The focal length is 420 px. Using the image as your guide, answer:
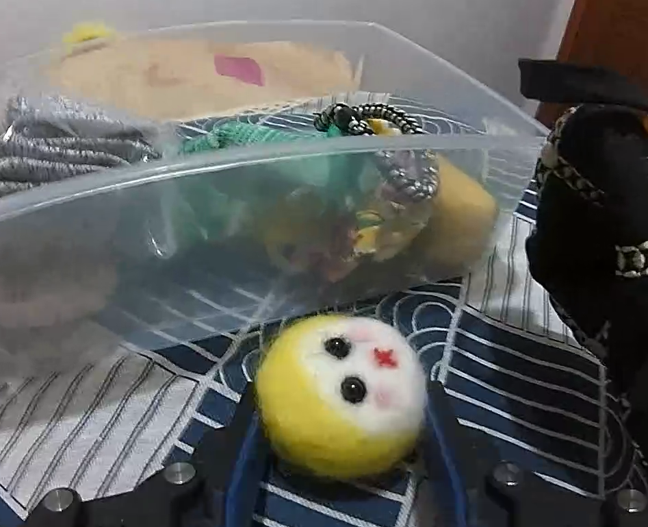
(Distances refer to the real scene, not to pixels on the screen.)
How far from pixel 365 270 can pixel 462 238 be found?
1.71 inches

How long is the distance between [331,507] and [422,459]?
32 mm

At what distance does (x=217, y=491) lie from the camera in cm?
7.2

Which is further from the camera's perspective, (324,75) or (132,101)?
(324,75)

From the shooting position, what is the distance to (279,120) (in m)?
0.271

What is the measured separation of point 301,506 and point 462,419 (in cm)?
6.0

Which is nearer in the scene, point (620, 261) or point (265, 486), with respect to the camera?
point (620, 261)

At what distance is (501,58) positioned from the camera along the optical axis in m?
1.812

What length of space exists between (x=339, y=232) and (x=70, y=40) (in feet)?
4.885

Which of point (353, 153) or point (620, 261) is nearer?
point (620, 261)

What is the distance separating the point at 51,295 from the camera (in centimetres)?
10.2

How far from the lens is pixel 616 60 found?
1.482m

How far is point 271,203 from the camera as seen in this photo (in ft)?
0.363

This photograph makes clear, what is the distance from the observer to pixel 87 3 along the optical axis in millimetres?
1028

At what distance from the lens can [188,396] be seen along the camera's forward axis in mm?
127

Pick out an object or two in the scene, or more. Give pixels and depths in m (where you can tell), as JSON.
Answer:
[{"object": "yellow ball", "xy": [343, 402], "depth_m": 0.097}, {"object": "bin", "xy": [182, 168], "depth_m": 0.093}, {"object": "black-and-white cord", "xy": [401, 147]}, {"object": "bed", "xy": [4, 462], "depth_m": 0.098}, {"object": "black pouch", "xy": [613, 216], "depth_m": 0.081}]

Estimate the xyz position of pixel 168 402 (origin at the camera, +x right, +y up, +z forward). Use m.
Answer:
(-0.051, -0.044, 0.125)

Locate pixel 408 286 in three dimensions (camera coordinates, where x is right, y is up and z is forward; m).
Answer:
(0.034, -0.009, 0.170)
